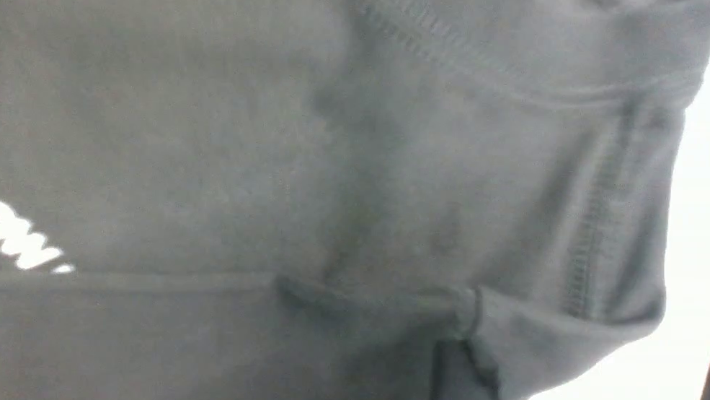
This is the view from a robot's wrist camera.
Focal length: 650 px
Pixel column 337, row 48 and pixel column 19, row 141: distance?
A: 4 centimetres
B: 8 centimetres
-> B: 8 centimetres
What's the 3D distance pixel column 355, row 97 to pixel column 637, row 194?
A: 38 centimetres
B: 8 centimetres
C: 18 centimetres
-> B: 8 centimetres
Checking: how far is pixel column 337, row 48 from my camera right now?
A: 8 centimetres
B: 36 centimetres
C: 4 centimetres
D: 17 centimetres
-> D: 17 centimetres
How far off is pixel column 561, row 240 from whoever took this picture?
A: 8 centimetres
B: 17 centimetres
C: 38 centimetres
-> B: 17 centimetres
